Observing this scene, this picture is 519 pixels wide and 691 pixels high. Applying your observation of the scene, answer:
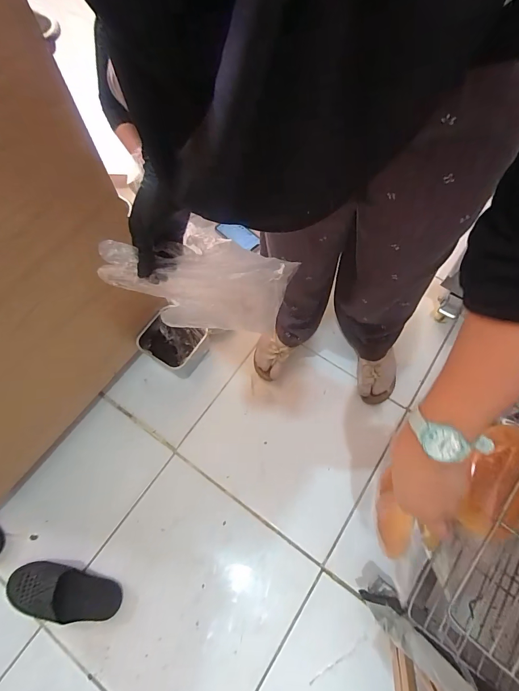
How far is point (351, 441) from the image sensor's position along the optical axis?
848 millimetres

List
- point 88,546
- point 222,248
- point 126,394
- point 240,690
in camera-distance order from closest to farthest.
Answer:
point 222,248 < point 240,690 < point 88,546 < point 126,394

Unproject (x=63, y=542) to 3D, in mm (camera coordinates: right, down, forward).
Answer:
(-418, 421, 759)

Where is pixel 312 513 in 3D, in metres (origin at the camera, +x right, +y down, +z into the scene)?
(0.116, 0.372, 0.786)

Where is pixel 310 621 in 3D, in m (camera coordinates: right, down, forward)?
(0.102, 0.546, 0.704)

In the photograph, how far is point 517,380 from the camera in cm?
26.9

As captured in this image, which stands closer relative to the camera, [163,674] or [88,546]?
[163,674]

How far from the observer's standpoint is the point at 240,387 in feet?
2.975

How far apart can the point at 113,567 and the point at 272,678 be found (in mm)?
375

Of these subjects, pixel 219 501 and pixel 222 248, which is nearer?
pixel 222 248

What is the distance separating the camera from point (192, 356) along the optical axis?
828mm

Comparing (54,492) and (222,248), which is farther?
(54,492)

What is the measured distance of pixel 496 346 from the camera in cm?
27.7

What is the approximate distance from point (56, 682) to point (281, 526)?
0.515 meters

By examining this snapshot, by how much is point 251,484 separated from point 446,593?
43.5cm

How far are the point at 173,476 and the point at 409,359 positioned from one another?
2.125 feet

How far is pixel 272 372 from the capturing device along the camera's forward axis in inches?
35.65

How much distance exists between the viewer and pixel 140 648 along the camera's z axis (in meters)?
0.680

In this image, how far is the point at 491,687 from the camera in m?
0.356

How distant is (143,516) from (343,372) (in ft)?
1.889

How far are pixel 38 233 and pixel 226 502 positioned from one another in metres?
0.638

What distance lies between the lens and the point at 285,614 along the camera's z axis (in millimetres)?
710

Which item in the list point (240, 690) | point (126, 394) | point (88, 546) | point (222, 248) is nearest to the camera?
point (222, 248)
